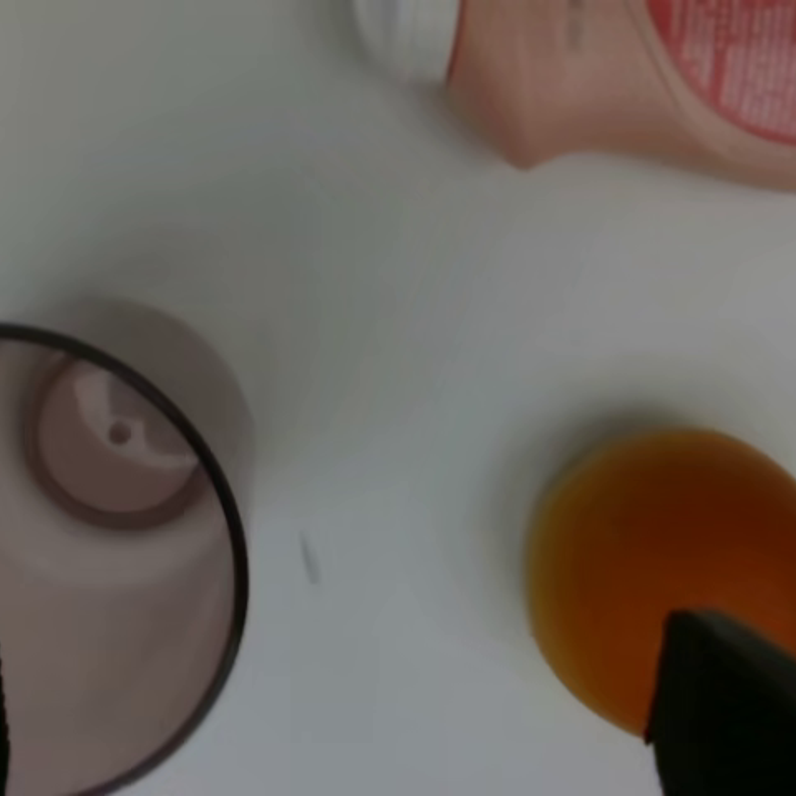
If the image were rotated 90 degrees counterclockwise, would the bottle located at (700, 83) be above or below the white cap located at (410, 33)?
above
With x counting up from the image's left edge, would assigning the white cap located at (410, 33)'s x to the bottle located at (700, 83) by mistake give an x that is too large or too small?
too small
